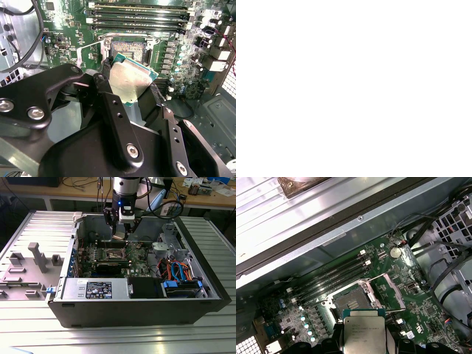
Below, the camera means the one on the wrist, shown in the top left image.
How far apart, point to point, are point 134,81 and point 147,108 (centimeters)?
Close to 2.9 centimeters.
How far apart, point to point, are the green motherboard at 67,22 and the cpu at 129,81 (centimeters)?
Close to 15.8 centimeters.
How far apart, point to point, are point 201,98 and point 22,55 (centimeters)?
Close to 35.9 centimeters.
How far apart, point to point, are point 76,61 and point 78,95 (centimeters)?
Close to 16.6 centimeters.
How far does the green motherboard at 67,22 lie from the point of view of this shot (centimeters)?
About 22.7 centimeters.
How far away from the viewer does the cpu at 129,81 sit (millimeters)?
Maybe 141 millimeters.
